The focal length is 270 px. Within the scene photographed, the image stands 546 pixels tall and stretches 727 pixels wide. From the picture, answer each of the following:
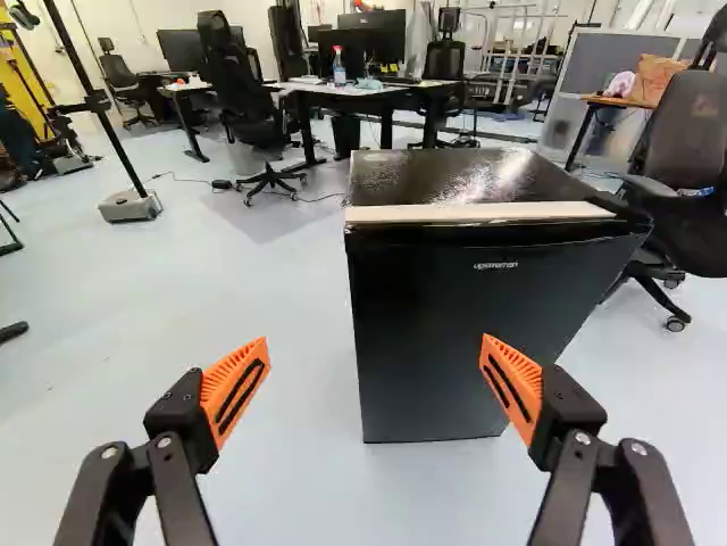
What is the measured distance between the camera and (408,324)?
0.520 m

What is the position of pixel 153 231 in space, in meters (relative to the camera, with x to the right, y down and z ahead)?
(-1.657, -0.393, 2.021)

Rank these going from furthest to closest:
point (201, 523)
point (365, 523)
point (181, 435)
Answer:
1. point (365, 523)
2. point (181, 435)
3. point (201, 523)

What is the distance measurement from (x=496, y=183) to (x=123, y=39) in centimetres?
671.1

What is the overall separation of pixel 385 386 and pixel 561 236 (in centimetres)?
48.4

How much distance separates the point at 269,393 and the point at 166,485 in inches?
42.32

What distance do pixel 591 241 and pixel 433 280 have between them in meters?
0.247

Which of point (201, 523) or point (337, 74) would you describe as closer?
point (201, 523)

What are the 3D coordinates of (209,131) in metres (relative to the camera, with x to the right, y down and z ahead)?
(-2.874, -2.658, 4.690)

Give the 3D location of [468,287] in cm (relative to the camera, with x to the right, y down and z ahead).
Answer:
(16.1, 0.6, 46.4)

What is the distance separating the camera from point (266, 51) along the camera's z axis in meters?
5.236

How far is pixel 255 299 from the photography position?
1.448 metres

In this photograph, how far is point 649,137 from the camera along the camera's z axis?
1.111 metres

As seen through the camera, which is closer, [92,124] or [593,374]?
[593,374]

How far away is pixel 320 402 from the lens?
1.018 metres

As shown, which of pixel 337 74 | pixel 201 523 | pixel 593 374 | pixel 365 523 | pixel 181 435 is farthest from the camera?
pixel 337 74

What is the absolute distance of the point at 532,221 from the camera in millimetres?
410

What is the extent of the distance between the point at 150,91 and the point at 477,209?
692.0cm

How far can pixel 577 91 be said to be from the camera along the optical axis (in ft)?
8.656

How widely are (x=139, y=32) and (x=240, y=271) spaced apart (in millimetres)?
5586

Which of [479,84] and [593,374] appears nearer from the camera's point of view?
[593,374]

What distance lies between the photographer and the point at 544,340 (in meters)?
0.574

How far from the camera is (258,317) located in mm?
1346
